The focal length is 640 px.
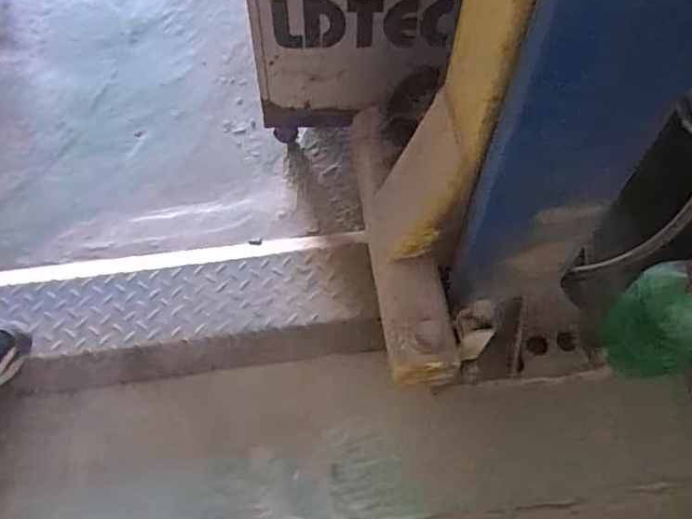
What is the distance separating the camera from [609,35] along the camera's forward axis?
1.948 ft

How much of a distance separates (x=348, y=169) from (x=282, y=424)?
0.587 metres

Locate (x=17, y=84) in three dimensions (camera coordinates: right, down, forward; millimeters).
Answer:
(-834, -446, 1592)

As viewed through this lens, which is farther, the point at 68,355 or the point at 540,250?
the point at 68,355

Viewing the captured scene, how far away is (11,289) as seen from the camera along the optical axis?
124.9 centimetres

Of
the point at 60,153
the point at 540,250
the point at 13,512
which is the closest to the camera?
the point at 540,250

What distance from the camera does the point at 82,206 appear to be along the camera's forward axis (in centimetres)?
142.6

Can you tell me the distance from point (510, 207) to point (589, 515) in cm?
61.4

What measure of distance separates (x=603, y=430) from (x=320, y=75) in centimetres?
84.2

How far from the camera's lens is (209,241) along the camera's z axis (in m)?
1.343

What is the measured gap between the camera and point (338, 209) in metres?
1.408

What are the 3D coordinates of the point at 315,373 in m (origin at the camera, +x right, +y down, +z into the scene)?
(-0.058, 0.208, 1.212)

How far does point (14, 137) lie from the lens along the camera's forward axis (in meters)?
1.502

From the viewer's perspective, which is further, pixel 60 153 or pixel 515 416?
pixel 60 153

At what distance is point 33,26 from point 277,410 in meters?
1.236

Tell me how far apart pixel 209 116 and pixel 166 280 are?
18.05 inches

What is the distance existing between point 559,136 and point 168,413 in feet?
2.763

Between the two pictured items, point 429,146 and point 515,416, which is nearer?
point 429,146

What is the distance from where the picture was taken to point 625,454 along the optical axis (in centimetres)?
117.4

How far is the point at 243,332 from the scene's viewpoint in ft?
4.024

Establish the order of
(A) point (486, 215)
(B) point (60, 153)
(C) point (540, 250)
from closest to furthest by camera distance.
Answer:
(A) point (486, 215)
(C) point (540, 250)
(B) point (60, 153)

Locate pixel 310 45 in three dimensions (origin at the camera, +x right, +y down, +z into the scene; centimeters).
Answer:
(-7.0, -42.4, 123.6)

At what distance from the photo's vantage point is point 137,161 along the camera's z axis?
1475mm
